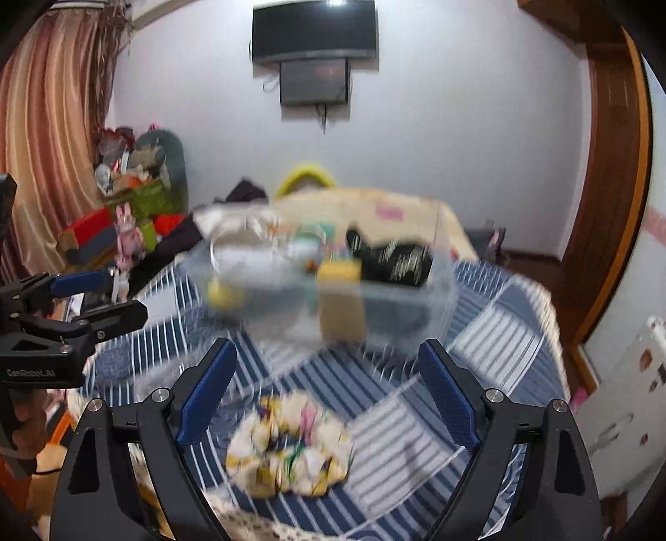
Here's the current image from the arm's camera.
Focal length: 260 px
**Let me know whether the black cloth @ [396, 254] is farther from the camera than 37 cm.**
no

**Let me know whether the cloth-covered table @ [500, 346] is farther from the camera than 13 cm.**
yes

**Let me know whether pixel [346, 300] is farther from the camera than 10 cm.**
yes

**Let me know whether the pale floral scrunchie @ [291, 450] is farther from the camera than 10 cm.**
yes

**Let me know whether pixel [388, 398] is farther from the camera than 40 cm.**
no

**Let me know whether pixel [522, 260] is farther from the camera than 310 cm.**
no

